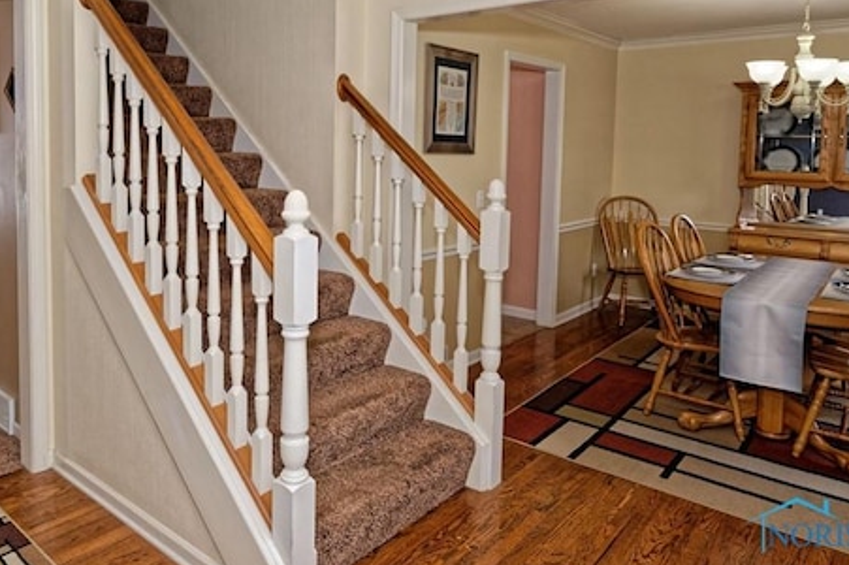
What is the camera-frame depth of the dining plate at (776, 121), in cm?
504.7
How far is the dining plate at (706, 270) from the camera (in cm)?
368.0
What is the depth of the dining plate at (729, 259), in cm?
405.9
